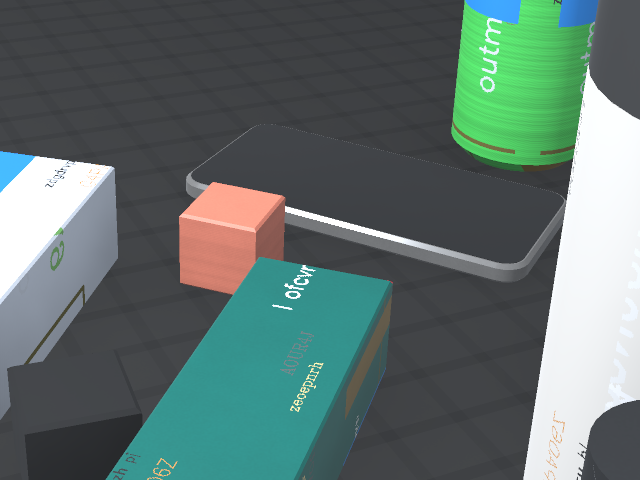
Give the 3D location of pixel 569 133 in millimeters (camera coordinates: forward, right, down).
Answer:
(547, 108, -46)

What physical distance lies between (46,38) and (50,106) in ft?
0.30

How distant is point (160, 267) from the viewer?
0.47 m

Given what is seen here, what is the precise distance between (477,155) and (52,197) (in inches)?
8.06

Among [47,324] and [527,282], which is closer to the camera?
[47,324]

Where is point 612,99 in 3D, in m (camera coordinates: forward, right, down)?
(0.237, 0.055, -0.026)

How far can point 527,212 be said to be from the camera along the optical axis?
0.50 meters

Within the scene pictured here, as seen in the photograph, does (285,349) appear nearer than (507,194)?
Yes

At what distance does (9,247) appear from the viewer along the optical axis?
1.314 ft

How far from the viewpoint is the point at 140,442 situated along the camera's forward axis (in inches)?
12.76

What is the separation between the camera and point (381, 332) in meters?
0.40

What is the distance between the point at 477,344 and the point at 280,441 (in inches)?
4.97

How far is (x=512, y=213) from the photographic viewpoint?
1.649 ft

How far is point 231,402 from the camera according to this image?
34.1cm

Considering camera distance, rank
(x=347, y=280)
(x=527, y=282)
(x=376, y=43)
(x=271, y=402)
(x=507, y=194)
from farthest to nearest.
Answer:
1. (x=376, y=43)
2. (x=507, y=194)
3. (x=527, y=282)
4. (x=347, y=280)
5. (x=271, y=402)

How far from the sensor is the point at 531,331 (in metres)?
0.44

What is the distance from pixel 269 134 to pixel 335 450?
0.23m
